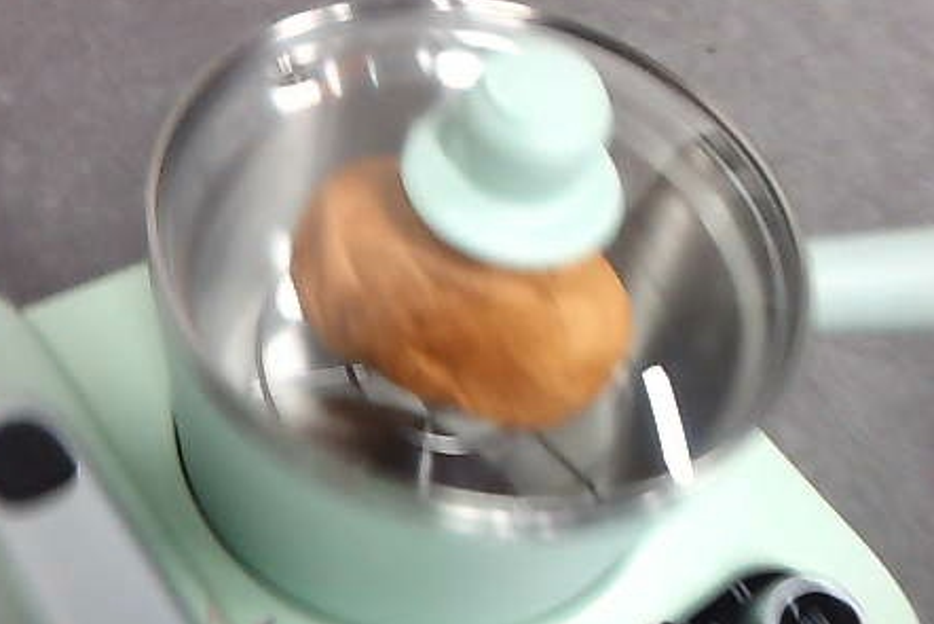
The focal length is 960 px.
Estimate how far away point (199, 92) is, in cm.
22.9
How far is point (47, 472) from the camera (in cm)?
20.0
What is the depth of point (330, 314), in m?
0.235
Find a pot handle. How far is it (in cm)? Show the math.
Position in the image: (890, 280)
Endpoints: (894, 231), (903, 330)
Size in the image = sqrt((903 - 894)^2 + (330 - 231)^2) = 99 px
True size ≈ 3.0 cm
Depth = focal length * true size / size in the image = 960 * 3.0 / 99 = 29.1 cm
